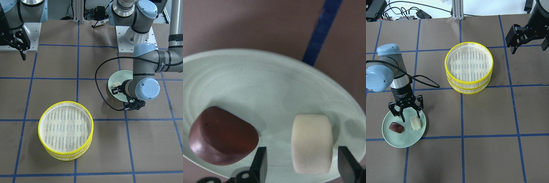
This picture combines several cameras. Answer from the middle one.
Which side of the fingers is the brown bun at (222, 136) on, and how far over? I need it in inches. 2.8 to the left
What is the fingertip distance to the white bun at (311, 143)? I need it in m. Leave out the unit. 0.022
